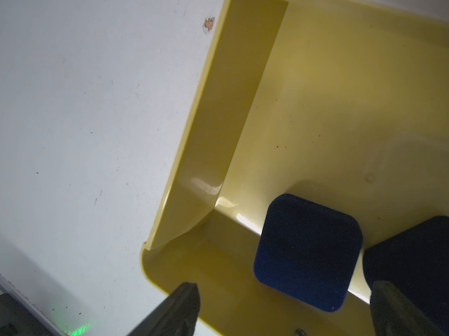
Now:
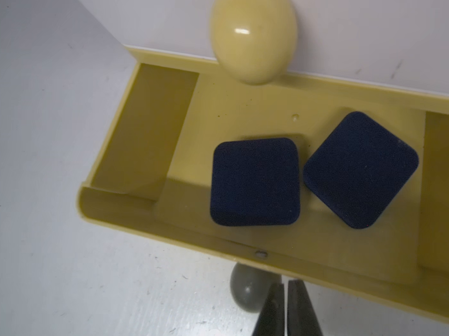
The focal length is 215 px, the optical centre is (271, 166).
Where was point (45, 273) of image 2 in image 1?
[141, 209]
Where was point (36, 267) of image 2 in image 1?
[132, 202]
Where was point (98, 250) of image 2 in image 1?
hidden
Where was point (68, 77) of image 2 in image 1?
out of view
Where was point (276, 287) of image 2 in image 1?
on the gripper
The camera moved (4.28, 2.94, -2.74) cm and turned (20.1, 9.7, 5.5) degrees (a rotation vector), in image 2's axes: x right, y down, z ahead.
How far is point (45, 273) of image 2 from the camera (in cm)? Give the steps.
Same point in image 1: (141, 209)
Lens distortion: small, but non-square pixels can throw off triangulation
Depth by eye ≈ 17.5 cm
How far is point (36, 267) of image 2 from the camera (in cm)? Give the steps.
Same point in image 1: (132, 202)
Lens distortion: small, but non-square pixels can throw off triangulation
Depth by eye ≈ 17.7 cm
